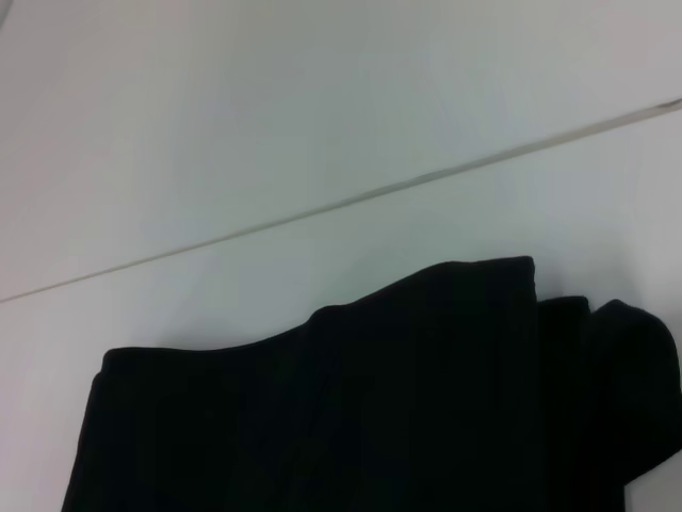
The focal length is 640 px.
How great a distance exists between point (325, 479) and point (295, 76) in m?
0.27

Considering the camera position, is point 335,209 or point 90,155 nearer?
point 335,209

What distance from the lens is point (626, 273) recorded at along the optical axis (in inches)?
9.68

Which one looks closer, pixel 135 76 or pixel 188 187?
pixel 188 187

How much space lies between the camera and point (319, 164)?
1.221 feet

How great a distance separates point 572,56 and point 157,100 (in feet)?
1.09

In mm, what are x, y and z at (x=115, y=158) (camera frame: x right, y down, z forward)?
(-182, -78, 510)

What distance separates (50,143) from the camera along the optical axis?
59.3 cm

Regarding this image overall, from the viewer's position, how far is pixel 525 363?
9.51 inches

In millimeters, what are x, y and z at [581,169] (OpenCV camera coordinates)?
(100, -38, 277)

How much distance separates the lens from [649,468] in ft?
0.69

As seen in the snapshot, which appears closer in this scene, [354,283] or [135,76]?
[354,283]

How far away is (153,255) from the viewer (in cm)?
42.1

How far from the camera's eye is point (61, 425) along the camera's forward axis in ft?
1.29

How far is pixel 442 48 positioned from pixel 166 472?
26.5cm

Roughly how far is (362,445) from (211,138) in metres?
0.26

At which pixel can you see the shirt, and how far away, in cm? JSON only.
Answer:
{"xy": [372, 405], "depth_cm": 26.8}

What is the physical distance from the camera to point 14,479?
1.298ft
